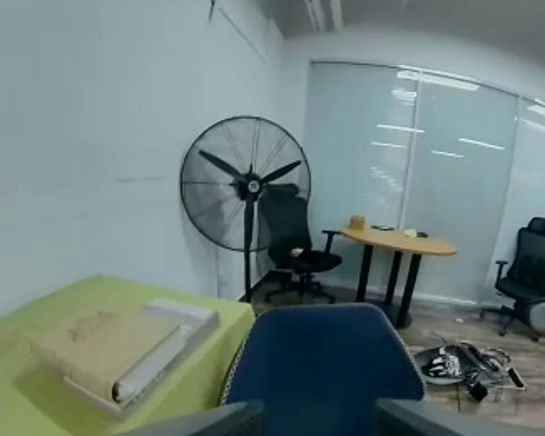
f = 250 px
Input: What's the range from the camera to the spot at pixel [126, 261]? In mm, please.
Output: About 1042 mm.
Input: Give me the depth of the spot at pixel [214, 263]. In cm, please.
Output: About 176 cm.
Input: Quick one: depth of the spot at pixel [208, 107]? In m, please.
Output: About 1.55 m.
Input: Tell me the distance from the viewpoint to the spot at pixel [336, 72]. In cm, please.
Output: About 251 cm.
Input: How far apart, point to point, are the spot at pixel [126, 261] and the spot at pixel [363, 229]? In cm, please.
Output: About 183 cm.
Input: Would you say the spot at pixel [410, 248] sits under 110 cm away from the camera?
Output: Nope.
